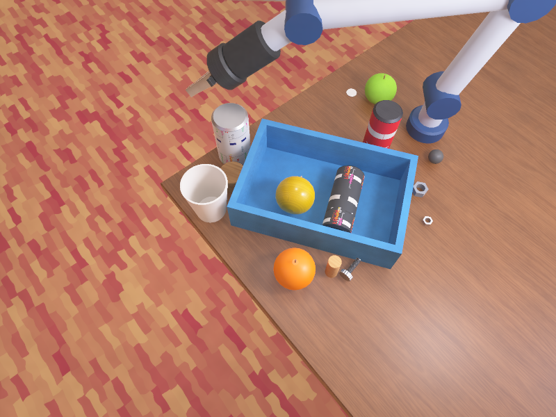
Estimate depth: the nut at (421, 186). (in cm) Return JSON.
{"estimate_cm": 81.4}
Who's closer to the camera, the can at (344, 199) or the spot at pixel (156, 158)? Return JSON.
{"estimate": "can at (344, 199)"}
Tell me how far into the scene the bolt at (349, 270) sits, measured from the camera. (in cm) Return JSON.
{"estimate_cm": 72.3}
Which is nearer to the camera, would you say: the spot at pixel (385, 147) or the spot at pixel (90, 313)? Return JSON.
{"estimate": "spot at pixel (385, 147)"}
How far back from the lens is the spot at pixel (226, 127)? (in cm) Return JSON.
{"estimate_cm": 73.2}
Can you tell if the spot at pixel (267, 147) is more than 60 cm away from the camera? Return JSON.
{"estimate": true}
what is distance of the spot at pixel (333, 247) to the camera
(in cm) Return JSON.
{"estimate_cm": 72.9}
